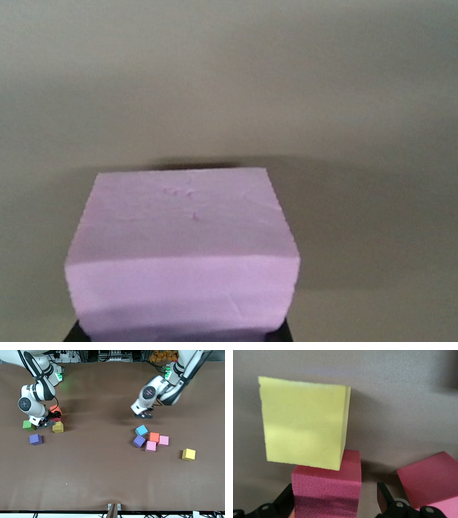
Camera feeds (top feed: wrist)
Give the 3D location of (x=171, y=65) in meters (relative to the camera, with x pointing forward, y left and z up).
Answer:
(0.180, 0.023, 0.042)

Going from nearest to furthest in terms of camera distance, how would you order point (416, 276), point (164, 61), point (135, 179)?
point (135, 179)
point (164, 61)
point (416, 276)

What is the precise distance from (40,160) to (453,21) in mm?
177

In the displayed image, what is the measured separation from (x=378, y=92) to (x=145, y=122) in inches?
3.75

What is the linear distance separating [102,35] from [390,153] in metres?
0.128

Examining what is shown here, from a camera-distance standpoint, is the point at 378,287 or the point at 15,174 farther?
the point at 378,287

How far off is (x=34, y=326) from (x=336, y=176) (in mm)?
171

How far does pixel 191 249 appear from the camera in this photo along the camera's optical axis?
0.121 metres

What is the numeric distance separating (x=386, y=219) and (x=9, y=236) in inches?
6.90

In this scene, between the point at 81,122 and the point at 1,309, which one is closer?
the point at 81,122

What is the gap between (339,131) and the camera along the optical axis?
19.0cm

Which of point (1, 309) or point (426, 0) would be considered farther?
point (1, 309)

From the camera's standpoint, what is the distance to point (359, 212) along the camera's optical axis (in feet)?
0.671

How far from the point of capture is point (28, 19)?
0.174 m

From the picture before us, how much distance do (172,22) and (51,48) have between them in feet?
0.165

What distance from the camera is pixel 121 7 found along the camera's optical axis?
0.564ft

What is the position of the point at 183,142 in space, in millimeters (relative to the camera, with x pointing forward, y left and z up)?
(193, 20, 12)

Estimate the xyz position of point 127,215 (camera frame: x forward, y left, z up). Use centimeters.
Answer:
(13.6, 3.1, -1.3)

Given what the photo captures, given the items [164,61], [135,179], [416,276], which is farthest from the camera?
[416,276]

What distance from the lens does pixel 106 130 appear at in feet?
0.626

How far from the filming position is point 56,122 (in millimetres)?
190

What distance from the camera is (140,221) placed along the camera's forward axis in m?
0.133

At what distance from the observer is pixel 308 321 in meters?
0.229
